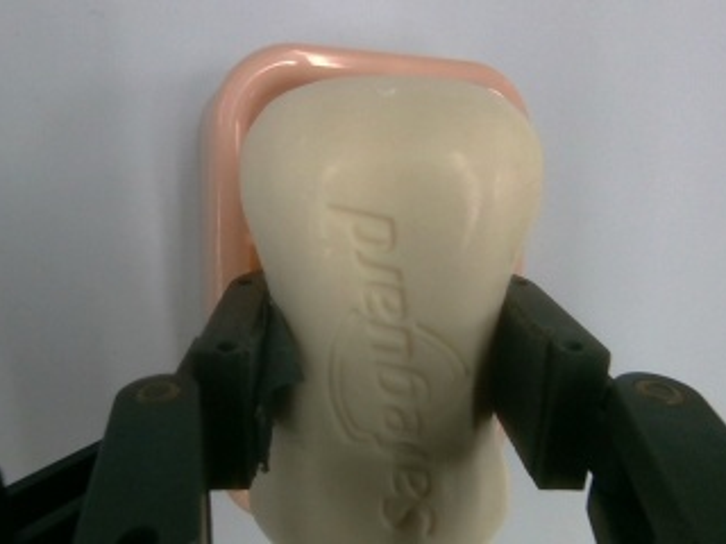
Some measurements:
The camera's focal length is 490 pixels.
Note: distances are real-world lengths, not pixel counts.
What distance is there between pixel (198, 388) and pixel (355, 82)?

~2.1 inches

How far from pixel (207, 354) is pixel (475, 107)?

2.1 inches

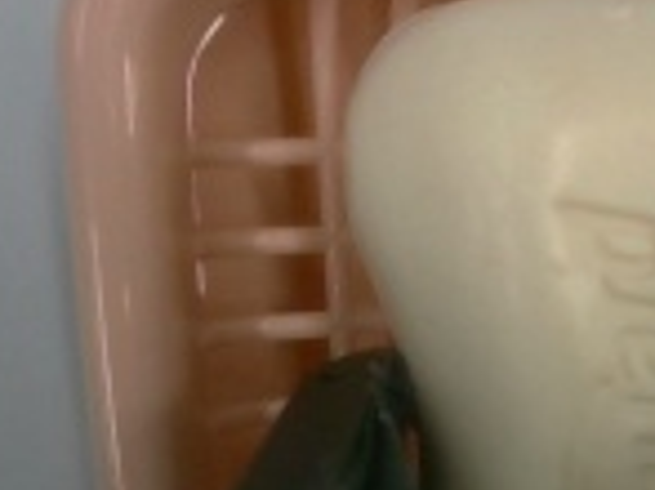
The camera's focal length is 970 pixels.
What distance is there between pixel (33, 412) and pixel (296, 126)?

~1.9 inches

How far from pixel (20, 184) is pixel (20, 487)?

1.5 inches

